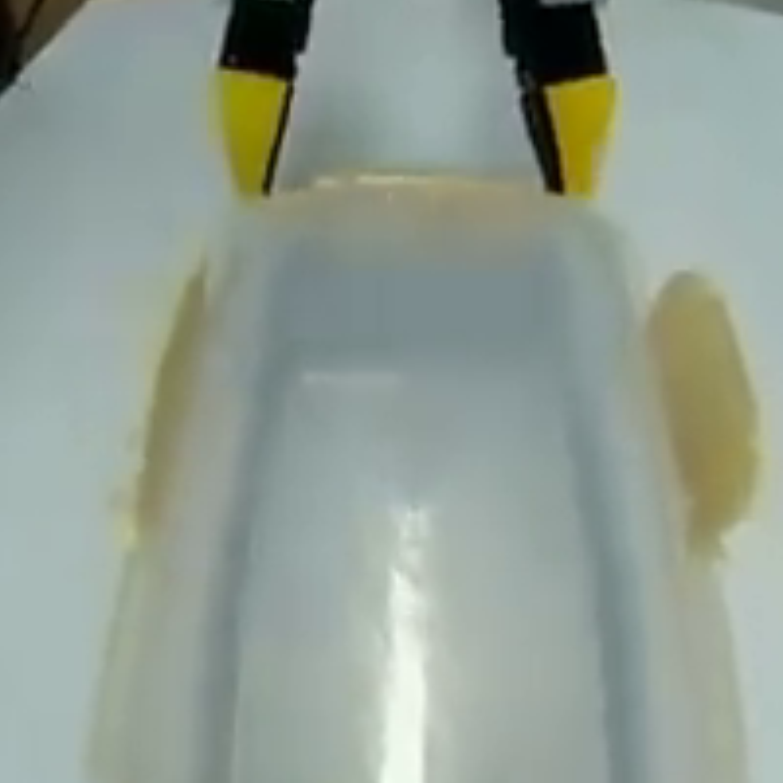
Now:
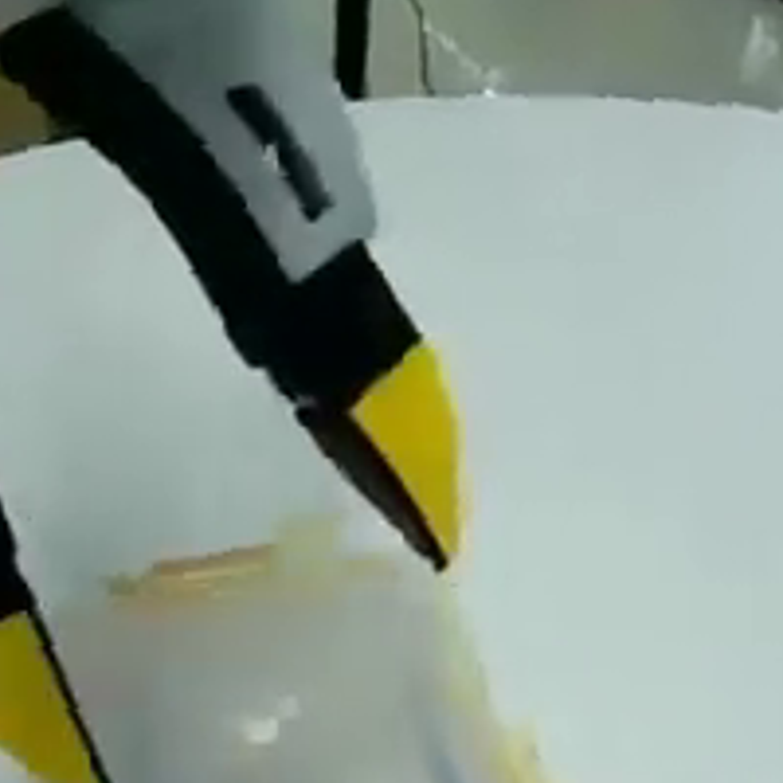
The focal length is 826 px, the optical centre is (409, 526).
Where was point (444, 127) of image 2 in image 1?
[683, 15]
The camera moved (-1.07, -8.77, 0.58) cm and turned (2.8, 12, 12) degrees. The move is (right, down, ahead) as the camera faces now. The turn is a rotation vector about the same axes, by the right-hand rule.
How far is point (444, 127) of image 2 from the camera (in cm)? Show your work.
Same point in image 1: (683, 15)
Lens distortion: too large to triangulate
Depth: about 52.7 cm
